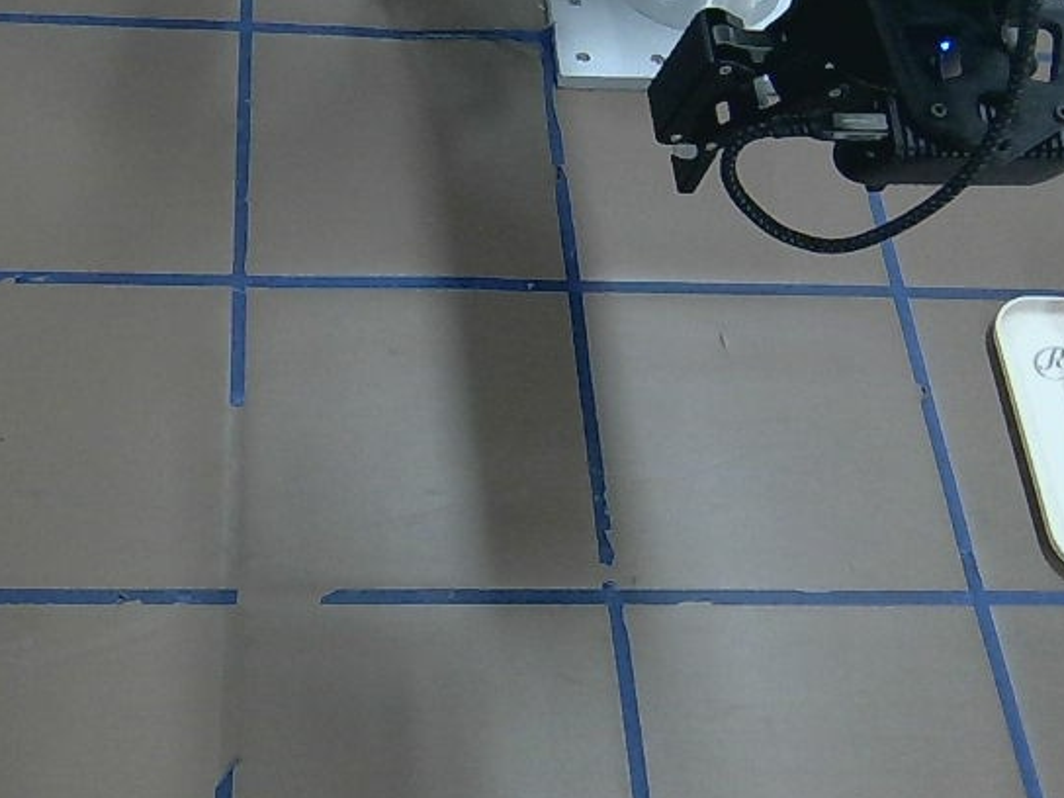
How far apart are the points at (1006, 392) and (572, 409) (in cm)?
30.5
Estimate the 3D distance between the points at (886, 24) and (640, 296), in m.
0.490
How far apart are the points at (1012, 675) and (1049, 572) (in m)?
0.082
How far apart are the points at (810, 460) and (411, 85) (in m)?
0.418
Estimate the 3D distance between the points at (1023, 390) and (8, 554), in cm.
69.7
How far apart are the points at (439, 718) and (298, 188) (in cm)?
40.7
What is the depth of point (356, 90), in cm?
106.3
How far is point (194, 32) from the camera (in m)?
1.087
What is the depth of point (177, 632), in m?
0.840
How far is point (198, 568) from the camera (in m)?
0.862
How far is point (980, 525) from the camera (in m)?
0.901
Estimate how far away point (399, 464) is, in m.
0.906
